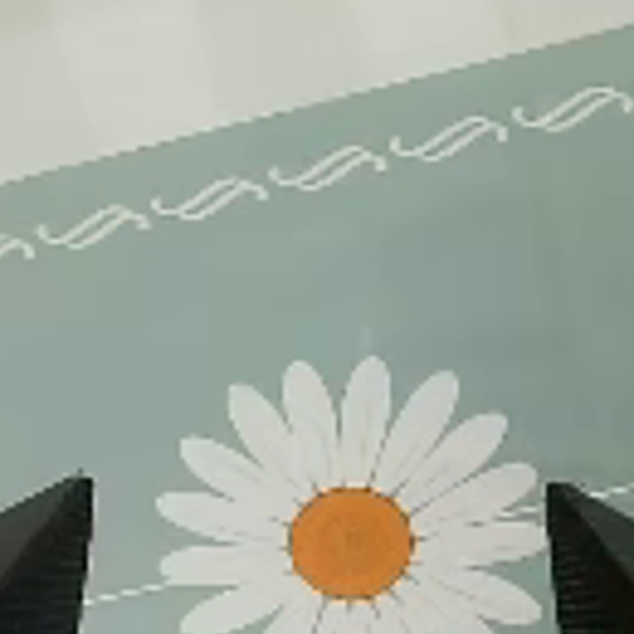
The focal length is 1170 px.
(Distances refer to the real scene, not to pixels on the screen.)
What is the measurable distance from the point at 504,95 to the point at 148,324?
0.121 metres

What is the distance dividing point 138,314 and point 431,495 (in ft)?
0.336

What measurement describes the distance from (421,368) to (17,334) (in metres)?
0.119

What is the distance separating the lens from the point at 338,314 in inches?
13.38

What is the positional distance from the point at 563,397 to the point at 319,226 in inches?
3.45

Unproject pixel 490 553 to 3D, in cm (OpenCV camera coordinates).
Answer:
(5.3, 7.2, 35.5)

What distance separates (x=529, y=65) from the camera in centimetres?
32.1

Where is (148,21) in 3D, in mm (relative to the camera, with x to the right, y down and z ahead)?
(-46, -81, 322)

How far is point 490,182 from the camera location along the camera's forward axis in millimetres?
329

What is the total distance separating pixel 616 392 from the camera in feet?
1.122

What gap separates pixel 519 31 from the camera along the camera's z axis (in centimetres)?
31.9

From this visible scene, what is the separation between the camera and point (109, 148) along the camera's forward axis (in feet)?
1.086

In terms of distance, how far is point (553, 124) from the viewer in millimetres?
325

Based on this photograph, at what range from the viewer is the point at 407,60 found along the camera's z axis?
32.2cm

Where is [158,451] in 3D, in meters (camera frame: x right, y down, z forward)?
(-0.048, 0.040, 0.352)

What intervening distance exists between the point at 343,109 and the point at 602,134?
0.236 feet

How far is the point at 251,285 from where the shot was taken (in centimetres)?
33.9

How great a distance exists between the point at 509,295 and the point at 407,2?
8.7 cm
